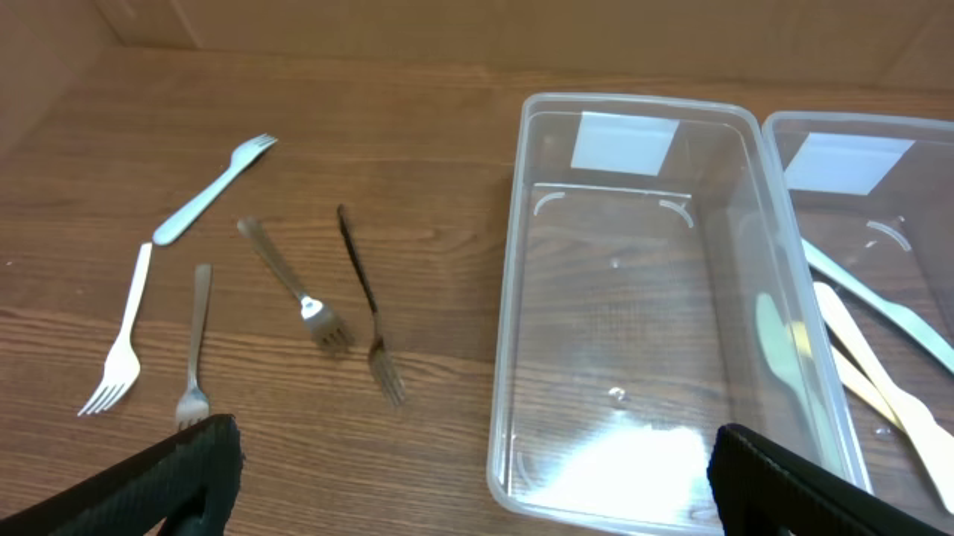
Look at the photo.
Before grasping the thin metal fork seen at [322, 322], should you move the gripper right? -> No.
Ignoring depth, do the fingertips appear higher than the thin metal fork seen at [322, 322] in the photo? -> No.
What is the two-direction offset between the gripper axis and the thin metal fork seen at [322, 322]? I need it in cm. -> 12.7 left; 14.1 down
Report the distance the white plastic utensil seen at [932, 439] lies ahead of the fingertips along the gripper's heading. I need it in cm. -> 17.7
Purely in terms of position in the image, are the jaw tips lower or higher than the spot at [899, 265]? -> Lower.
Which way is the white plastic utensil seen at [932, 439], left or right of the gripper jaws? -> right
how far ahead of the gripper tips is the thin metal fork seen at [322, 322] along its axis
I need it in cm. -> 26.5
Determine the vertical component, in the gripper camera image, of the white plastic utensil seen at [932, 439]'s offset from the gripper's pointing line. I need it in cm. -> 18.1 down
